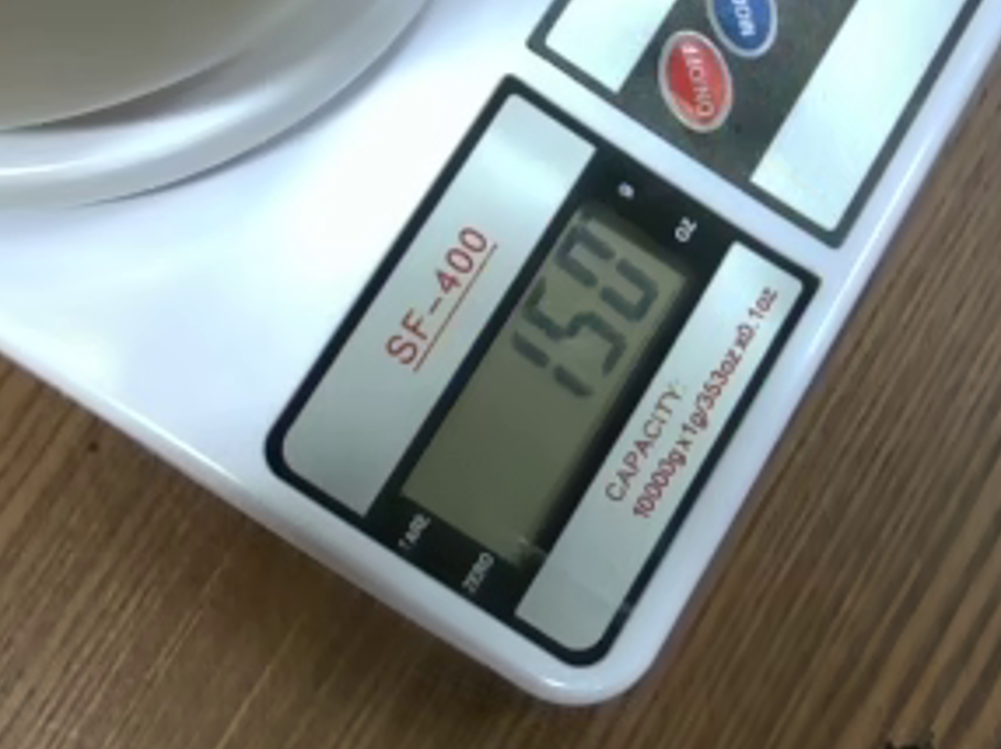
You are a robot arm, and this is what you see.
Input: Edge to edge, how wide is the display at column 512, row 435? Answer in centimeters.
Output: My estimate is 1.9 cm.
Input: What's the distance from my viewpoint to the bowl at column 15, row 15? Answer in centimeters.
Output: Close to 9.6 cm.
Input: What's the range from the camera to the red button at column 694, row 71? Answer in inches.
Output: It's 6.7 in away.
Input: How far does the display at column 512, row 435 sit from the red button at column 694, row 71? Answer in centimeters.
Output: About 6.2 cm.
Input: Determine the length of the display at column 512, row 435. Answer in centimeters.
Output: It's about 4.9 cm long.
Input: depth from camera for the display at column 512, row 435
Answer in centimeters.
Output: 16.0 cm, roughly.
